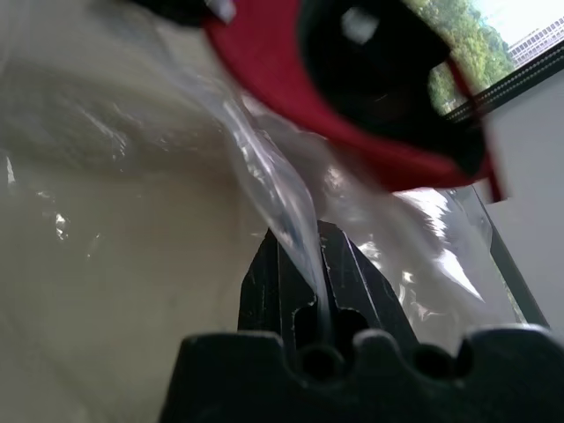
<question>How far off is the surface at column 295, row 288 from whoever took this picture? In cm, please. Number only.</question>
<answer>6.8</answer>
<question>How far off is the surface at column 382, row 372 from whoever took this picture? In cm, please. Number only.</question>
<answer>4.9</answer>
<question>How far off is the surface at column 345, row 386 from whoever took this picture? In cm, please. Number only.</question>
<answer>4.7</answer>
